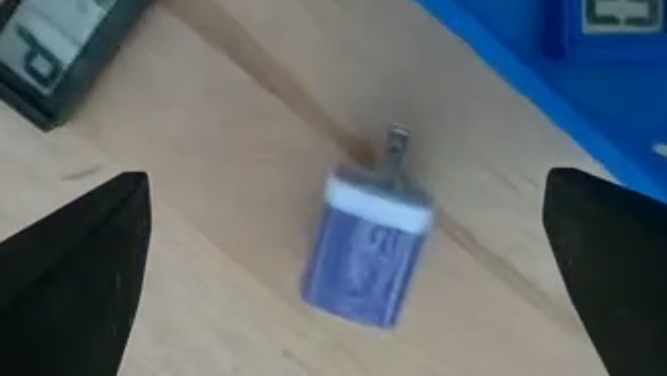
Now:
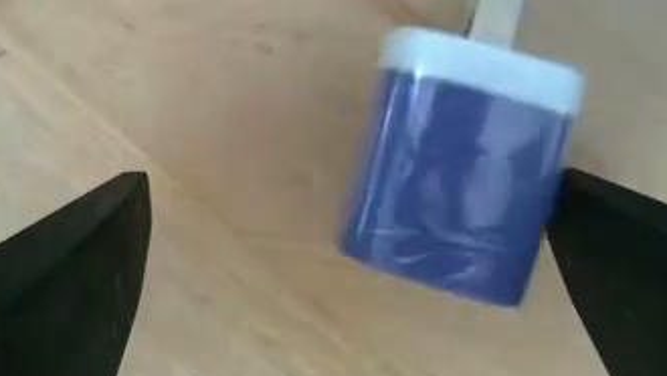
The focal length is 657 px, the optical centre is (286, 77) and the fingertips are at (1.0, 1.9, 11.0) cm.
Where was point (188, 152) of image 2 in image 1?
[218, 223]
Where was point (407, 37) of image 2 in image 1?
[336, 187]
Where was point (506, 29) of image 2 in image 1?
[395, 172]
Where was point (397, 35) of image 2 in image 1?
[331, 183]
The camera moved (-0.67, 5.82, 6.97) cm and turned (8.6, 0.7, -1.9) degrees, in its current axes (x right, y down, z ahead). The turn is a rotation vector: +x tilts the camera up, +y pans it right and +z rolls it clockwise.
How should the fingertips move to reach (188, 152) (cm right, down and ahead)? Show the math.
Same point in image 1: (218, 223)
Lens distortion: small
With the camera's turn undone = (218, 223) rotated by (-8.6, -0.7, 1.9) degrees = (200, 329)
Disparity in y = 329 − 152 = 177 px
Pixels from centre = 329 − 77 = 252 px
Depth = (focal length × move down − pixels from centre × move ahead) / disparity = (657 × 5.82 − 252 × 6.97) / 177 = (3823.74 − 1756.44) / 177 = 2067.3 / 177 = 11.7 cm
Right of the camera = (x − centre x) × depth / focal length = (188 − 286) × 11.7 / 657 = -1.7 cm
Down from the camera = (y − centre y) × depth / focal length = (152 − 77) × 11.7 / 657 = 1.3 cm
Offset = (right, down, depth) − fingertips = (-1.7, 1.3, 11.7) − (1.0, 1.9, 11.0) = (-2.7, -0.6, 0.7) cm
Between the fingers? maybe
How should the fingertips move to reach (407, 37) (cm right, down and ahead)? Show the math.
Same point in image 1: (336, 187)
Lens distortion: small
With the camera's turn undone = (336, 187) rotated by (-8.6, -0.7, 1.9) degrees = (324, 293)
Disparity in y = 293 − 37 = 256 px
Pixels from centre = 293 − 77 = 216 px
Depth = (focal length × move down − pixels from centre × move ahead) / disparity = (657 × 5.82 − 216 × 6.97) / 256 = (3823.74 − 1505.52) / 256 = 2318.22 / 256 = 9.1 cm
Right of the camera = (x − centre x) × depth / focal length = (407 − 286) × 9.1 / 657 = 1.7 cm
Down from the camera = (y − centre y) × depth / focal length = (37 − 77) × 9.1 / 657 = -0.6 cm
Offset = (right, down, depth) − fingertips = (1.7, -0.6, 9.1) − (1.0, 1.9, 11.0) = (0.7, -2.5, -1.9) cm
Between the fingers? no
